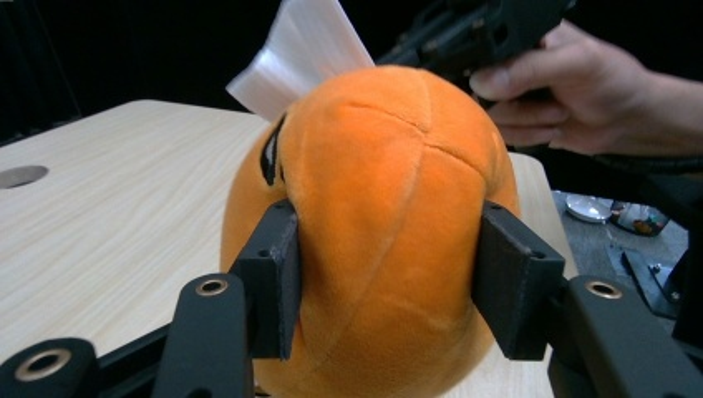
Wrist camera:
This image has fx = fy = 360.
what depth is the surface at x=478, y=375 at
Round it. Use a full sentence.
The camera sees the surface at x=478, y=375 at a depth of 8 inches.

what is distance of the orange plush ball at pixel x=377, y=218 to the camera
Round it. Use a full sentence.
From where the picture was taken, the orange plush ball at pixel x=377, y=218 is about 3 inches away.

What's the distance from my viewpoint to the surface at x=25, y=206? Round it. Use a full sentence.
The camera sees the surface at x=25, y=206 at a depth of 12 inches.

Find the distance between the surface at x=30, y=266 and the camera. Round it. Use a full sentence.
From where the picture was taken, the surface at x=30, y=266 is about 10 inches away.

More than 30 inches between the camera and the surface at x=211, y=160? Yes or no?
no

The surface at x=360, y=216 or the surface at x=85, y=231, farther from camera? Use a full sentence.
Of the two, the surface at x=360, y=216 and the surface at x=85, y=231, the farther is the surface at x=85, y=231.

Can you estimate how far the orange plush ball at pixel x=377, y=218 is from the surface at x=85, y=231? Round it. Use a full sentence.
Going straight from the surface at x=85, y=231 to the orange plush ball at pixel x=377, y=218 covers 12 inches.

